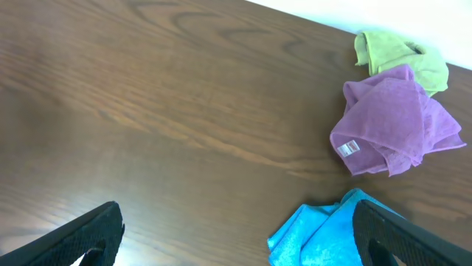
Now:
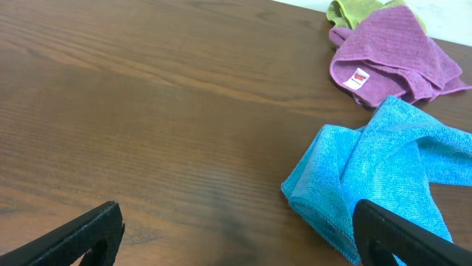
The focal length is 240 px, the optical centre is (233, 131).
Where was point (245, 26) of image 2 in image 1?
[269, 66]
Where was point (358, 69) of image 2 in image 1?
[353, 141]
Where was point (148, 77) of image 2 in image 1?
[185, 139]
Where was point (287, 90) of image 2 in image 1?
[291, 150]
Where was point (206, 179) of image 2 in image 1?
[222, 231]
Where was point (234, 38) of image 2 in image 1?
[256, 86]
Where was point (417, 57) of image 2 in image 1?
[406, 139]
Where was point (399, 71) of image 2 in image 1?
[384, 152]
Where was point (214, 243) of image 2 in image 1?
out of view
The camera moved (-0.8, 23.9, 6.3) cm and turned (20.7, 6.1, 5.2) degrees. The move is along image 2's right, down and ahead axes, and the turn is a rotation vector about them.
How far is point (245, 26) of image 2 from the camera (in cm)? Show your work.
Same point in image 1: (269, 66)
Lens distortion: small
With the camera's turn undone = (269, 66) rotated by (-20.7, -6.1, -5.2) degrees = (240, 153)
Parallax in y = 153 - 26 = 127 px
Pixels from centre = 153 - 131 = 22 px
Depth = (focal length · move down - pixels from centre · move ahead) / parallax = (240 · 23.9 - 22 · 6.3) / 127 = (5736 - 138.6) / 127 = 5597.4 / 127 = 44.1 cm
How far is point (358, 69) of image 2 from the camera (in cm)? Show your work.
Same point in image 1: (353, 141)
Lens distortion: small
With the camera's turn undone = (353, 141) rotated by (-20.7, -6.1, -5.2) degrees = (334, 220)
Parallax in y = 220 - 69 = 151 px
Pixels from centre = 220 - 131 = 89 px
Depth = (focal length · move down - pixels from centre · move ahead) / parallax = (240 · 23.9 - 89 · 6.3) / 151 = (5736 - 560.7) / 151 = 5175.3 / 151 = 34.3 cm
